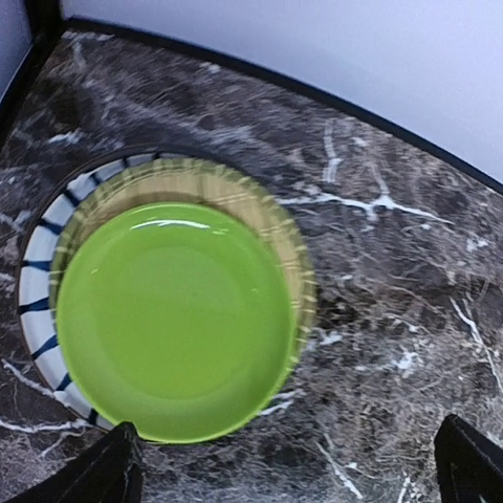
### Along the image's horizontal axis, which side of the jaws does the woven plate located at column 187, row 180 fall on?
left

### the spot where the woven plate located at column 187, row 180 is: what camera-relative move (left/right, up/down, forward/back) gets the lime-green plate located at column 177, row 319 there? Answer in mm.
2 millimeters to the right, 92 millimeters up, 17 millimeters forward

